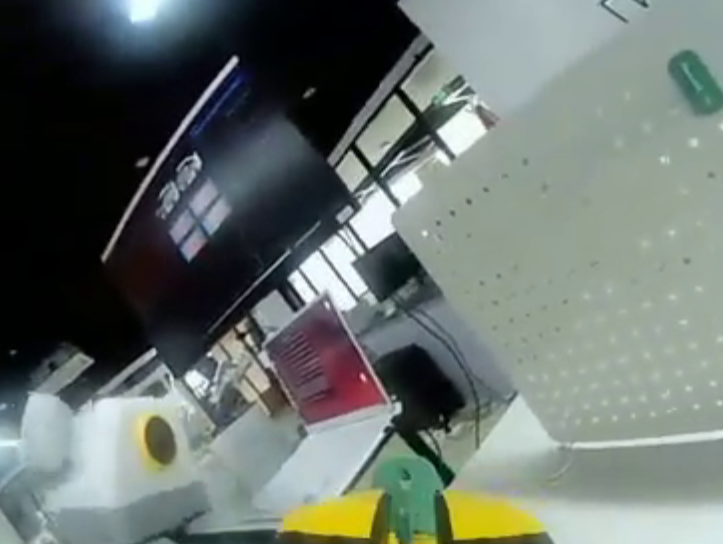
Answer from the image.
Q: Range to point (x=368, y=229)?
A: approximately 215.5 inches
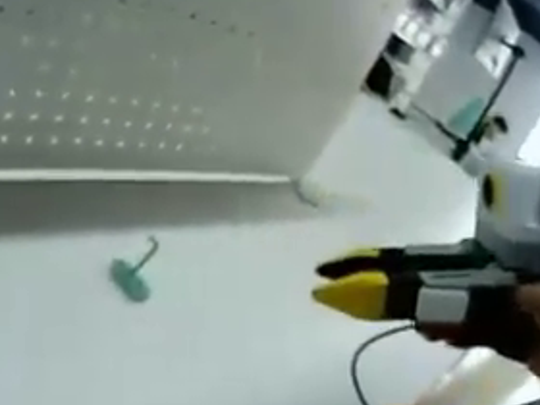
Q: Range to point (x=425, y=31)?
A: approximately 168.2 inches
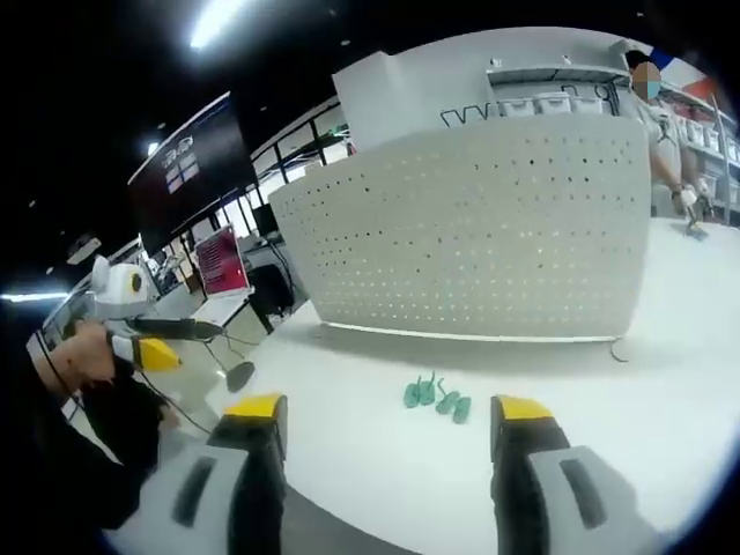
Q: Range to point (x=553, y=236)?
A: approximately 11.1 inches
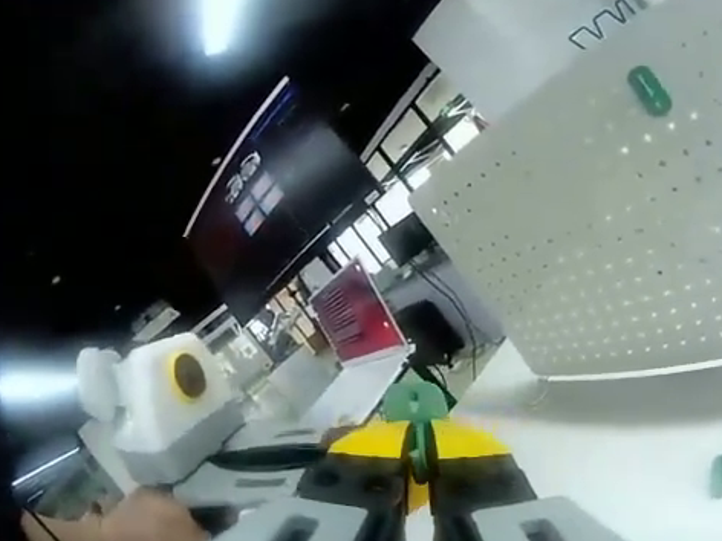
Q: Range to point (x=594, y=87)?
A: approximately 7.3 inches
